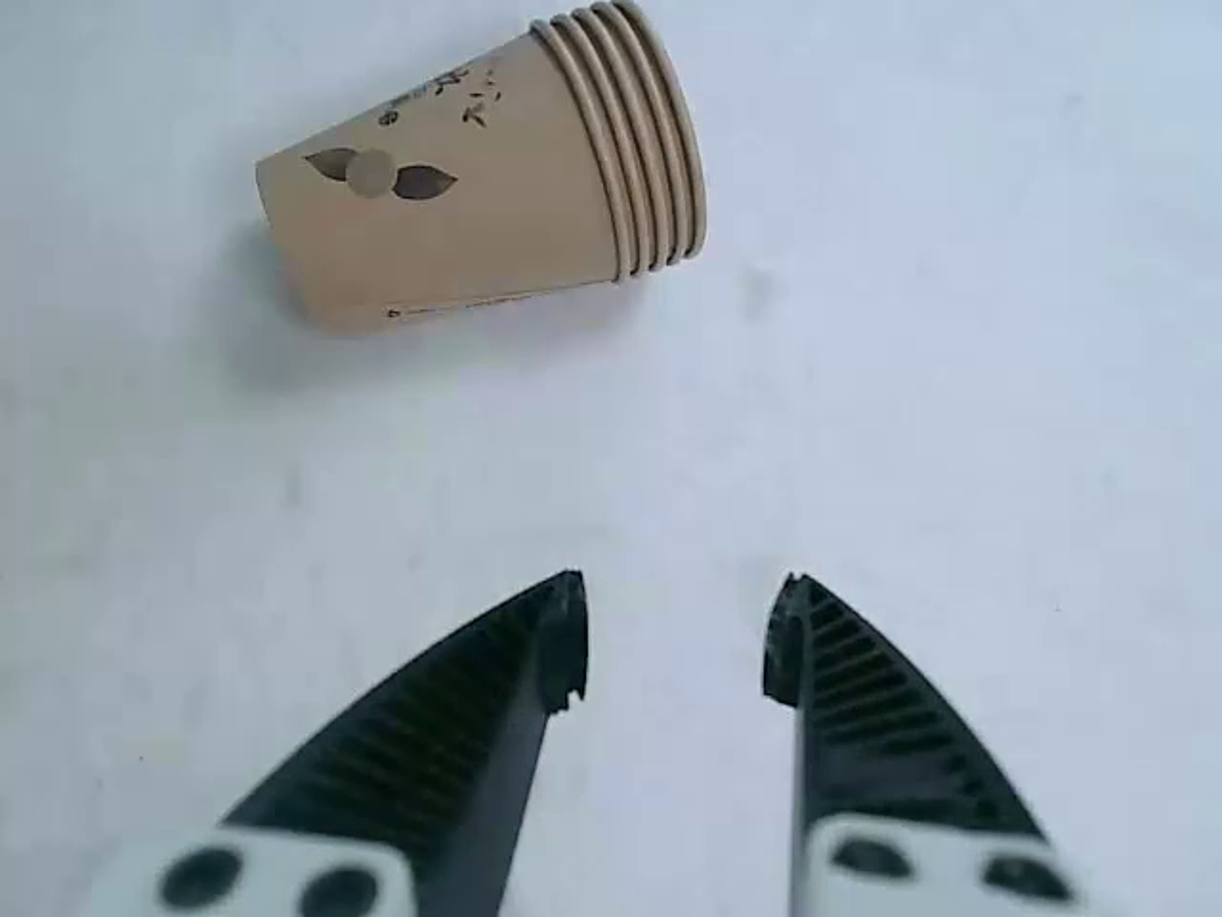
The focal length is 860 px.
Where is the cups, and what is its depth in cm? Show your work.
Pixel: (487, 184)
Edge pixels: (275, 243), (690, 117)
Span in the image = √((690 - 275)² + (243 - 117)²) = 434 px
Actual span ≈ 10.8 cm
Depth = focal length · actual span / span in the image = 860 · 10.8 / 434 = 21.4 cm
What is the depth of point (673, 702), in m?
0.28
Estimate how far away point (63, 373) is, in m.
0.25
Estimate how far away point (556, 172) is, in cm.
21.4
